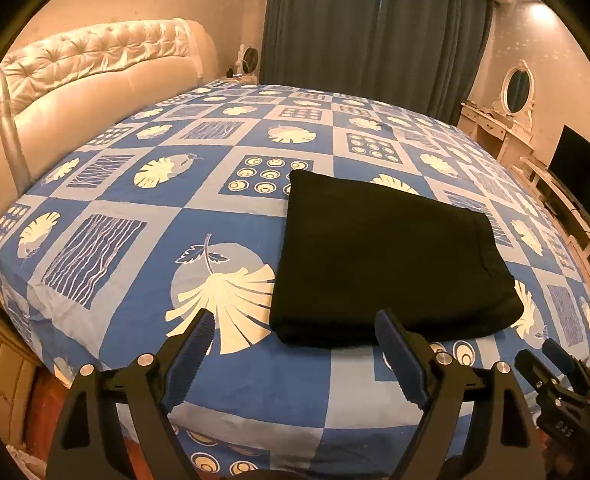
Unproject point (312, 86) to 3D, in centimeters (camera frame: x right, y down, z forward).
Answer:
(20.7, -185.7, 236.9)

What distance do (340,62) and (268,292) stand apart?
2919 mm

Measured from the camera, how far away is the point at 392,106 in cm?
126.2

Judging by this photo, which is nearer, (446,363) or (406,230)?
(446,363)

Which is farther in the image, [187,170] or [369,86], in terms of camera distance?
[369,86]

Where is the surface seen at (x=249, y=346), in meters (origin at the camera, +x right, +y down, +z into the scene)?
(-0.040, 0.092, 0.185)

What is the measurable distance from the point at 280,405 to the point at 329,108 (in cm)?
103.3

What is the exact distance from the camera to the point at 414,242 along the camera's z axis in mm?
229

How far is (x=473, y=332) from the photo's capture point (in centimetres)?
19.3

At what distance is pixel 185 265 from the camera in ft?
0.799

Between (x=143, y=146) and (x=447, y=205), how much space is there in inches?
27.43

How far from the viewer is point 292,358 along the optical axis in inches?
7.09

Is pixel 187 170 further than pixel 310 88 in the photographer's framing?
No

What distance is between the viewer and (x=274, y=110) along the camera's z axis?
30.20 inches

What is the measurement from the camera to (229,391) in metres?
0.154

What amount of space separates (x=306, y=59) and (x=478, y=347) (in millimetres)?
3007

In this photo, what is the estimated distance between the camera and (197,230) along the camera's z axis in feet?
0.938

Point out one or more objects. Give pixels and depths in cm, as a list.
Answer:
- pants [389, 256]: 21.6 cm
- bed cover [141, 230]: 27.7 cm
